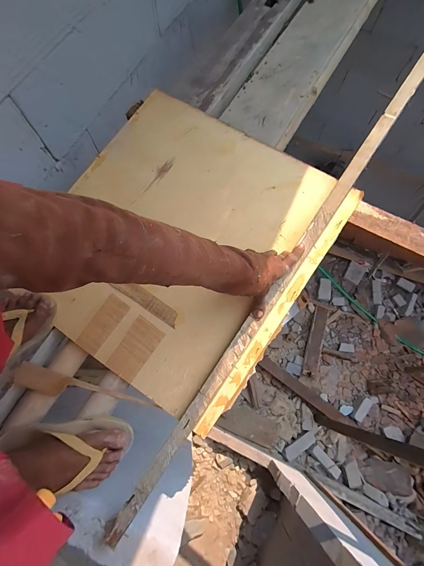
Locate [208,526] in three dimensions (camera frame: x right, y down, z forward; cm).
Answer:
(-2.7, 168.8, 188.3)

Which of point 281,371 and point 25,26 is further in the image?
point 281,371

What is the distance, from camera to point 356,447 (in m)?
2.15

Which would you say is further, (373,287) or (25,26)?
(373,287)

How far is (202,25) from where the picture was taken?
1.09 m

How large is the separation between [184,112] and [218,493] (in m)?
2.34

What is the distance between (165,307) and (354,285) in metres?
2.44

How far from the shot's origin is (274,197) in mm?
585

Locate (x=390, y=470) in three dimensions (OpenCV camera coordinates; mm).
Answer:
(1349, 1414, 2047)

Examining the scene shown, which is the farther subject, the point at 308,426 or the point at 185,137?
the point at 308,426

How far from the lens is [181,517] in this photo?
615 mm

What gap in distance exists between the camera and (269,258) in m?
0.47

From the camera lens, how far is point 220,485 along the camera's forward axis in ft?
6.49

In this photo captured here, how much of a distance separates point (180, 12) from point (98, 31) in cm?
46.4

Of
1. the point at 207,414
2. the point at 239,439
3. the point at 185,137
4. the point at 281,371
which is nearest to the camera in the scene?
the point at 207,414

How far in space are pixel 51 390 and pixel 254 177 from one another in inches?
23.77

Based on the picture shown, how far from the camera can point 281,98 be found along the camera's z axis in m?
0.73

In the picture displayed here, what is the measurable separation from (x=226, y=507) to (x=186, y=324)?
2.06 meters

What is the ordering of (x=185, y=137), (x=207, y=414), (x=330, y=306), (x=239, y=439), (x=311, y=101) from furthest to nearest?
(x=330, y=306), (x=239, y=439), (x=311, y=101), (x=185, y=137), (x=207, y=414)

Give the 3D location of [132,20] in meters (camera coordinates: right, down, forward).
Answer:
(-0.231, -0.766, 0.792)

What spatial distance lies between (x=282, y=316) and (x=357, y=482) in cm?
232.3

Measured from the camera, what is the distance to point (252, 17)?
846 millimetres

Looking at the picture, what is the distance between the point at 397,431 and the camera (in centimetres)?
216.0
